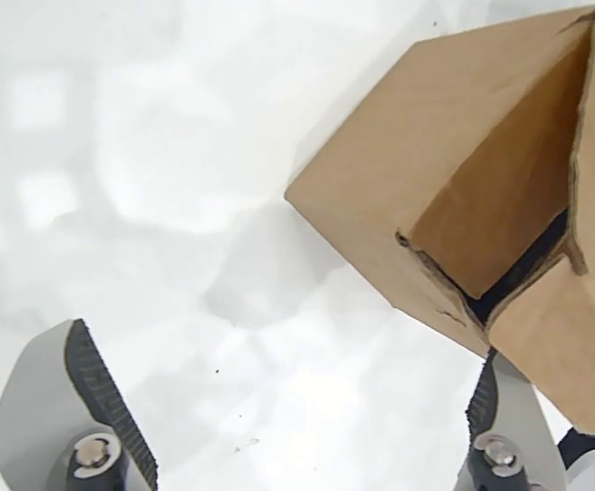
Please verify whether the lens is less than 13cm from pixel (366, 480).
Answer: no
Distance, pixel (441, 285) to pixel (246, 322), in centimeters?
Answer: Estimated: 9.5cm.
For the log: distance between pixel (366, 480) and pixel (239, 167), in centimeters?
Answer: It's about 18.9cm.
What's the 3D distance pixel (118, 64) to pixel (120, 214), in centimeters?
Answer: Looks like 4.6cm.
